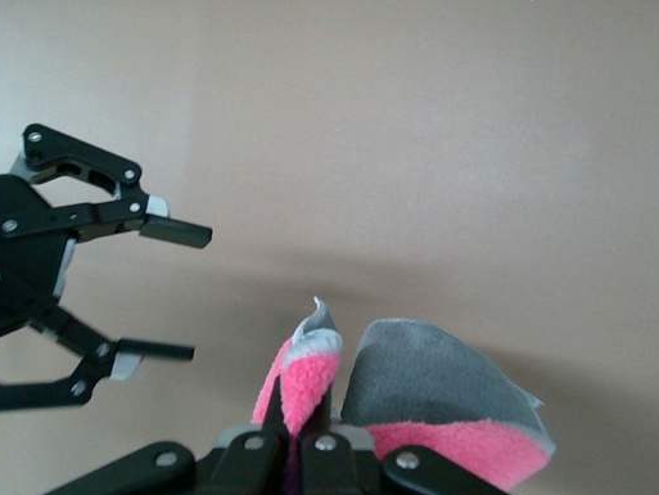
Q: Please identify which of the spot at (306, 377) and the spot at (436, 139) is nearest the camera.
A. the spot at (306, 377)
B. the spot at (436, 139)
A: A
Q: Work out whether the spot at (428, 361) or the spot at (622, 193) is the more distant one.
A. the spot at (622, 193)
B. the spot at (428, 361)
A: A
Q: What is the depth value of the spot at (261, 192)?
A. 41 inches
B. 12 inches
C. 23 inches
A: C
